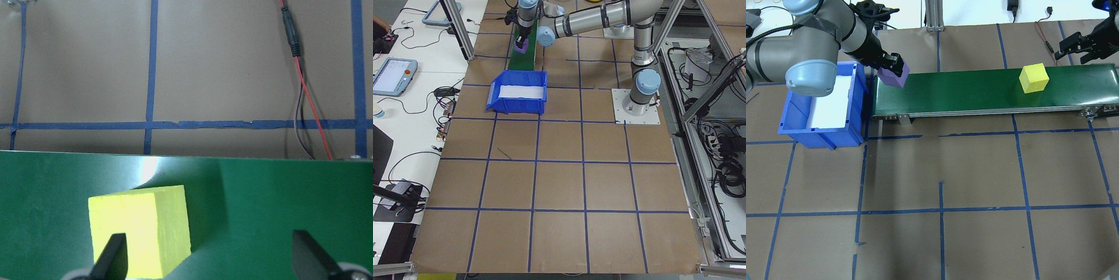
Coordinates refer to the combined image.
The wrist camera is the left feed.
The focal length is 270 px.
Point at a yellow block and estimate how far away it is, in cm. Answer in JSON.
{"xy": [140, 231], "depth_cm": 20.4}
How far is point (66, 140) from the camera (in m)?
0.398
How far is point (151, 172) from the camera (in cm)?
26.8
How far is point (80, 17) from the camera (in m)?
0.411
